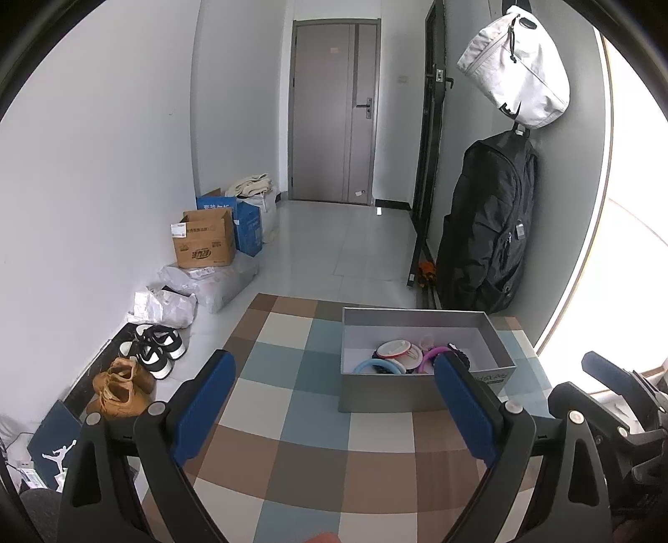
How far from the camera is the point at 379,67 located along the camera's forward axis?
1.809 meters

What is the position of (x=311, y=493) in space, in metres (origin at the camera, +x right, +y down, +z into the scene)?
(-0.018, 0.179, 0.151)

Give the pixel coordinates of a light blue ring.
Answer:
[378,367]

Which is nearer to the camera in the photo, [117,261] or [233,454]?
[233,454]

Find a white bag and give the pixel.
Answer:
(518, 67)

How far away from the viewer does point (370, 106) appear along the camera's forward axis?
6.642 feet

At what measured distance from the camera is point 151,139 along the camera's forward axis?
761 mm

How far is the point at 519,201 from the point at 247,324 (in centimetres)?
52.6

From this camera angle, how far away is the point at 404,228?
1.967m

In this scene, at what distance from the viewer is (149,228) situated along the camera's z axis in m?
0.873

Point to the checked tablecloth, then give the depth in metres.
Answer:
[301, 418], 0.220 metres

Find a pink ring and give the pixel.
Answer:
(432, 355)

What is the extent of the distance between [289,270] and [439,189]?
36.29 inches

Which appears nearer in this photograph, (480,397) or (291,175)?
(480,397)

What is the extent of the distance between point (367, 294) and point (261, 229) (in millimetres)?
757

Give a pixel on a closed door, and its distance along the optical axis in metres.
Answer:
[334, 113], 2.106 metres

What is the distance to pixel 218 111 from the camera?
47.61 inches

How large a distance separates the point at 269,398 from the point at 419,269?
111.7 cm

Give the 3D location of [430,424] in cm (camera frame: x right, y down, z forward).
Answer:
(9.8, 15.2, 21.3)

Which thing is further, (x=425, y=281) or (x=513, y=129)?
(x=425, y=281)

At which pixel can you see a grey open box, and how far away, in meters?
[422,395], 0.212 meters

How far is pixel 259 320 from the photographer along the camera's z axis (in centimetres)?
34.7

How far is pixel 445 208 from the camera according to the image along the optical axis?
46.30 inches
